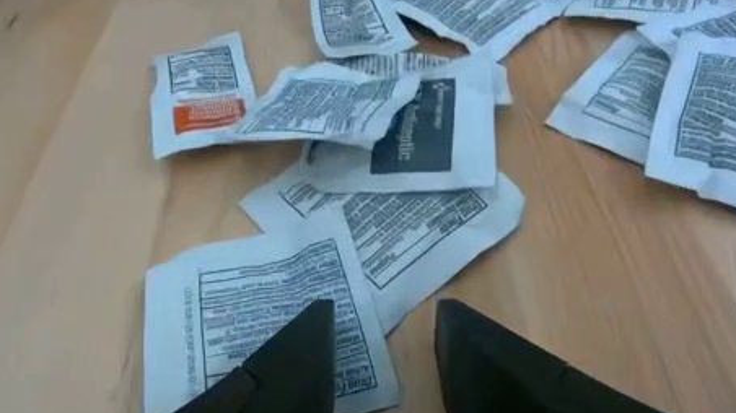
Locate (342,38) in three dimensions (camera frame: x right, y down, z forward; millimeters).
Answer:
(-9, -58, 184)

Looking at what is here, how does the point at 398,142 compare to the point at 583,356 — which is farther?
the point at 398,142

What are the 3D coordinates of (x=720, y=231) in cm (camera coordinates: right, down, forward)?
(8.0, 0.6, 12.3)

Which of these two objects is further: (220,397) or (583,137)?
(583,137)

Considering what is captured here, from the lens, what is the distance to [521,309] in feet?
0.371

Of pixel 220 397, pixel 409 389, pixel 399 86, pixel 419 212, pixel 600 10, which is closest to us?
pixel 220 397

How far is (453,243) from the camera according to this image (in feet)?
0.404

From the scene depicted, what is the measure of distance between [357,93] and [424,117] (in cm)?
2.2

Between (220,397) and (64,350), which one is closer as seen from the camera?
(220,397)

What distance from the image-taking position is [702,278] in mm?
115

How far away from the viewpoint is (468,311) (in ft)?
0.325

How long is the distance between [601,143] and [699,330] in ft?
0.175

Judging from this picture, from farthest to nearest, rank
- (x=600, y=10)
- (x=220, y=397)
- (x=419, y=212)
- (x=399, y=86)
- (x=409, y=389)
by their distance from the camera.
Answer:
(x=600, y=10), (x=399, y=86), (x=419, y=212), (x=409, y=389), (x=220, y=397)

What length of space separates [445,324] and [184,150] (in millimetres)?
92

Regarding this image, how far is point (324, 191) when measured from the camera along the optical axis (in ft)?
0.440

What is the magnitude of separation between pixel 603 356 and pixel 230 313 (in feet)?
0.254

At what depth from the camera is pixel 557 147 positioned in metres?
0.144

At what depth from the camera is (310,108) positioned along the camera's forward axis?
14.8cm

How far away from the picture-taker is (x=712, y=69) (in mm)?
146

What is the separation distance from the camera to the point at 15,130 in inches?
6.60

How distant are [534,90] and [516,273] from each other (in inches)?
2.63

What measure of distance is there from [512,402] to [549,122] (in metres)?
0.097

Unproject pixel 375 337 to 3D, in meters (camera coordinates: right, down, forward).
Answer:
(0.001, 0.027, 0.109)
